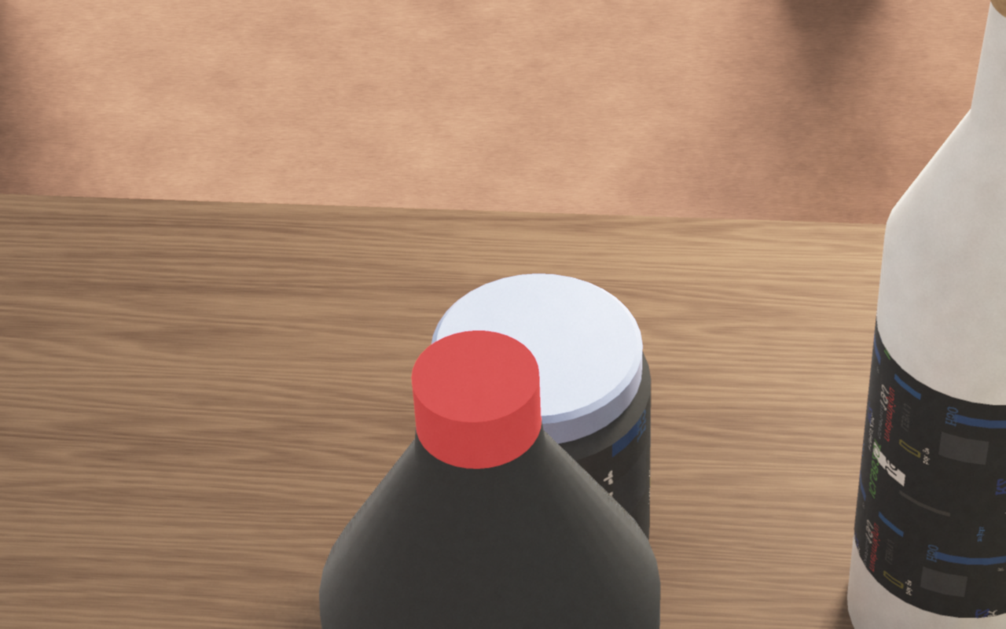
The spot at pixel x=213, y=250 sits 1.04 m from the camera.
The spot at pixel x=144, y=88 sits 2.42 m from the camera.
The spot at pixel x=601, y=185 sits 2.29 m from the camera.
The spot at pixel x=930, y=225 sits 0.73 m from the camera.
The spot at pixel x=498, y=627 sits 0.56 m from the camera.
The spot at pixel x=543, y=117 sits 2.37 m from the camera.
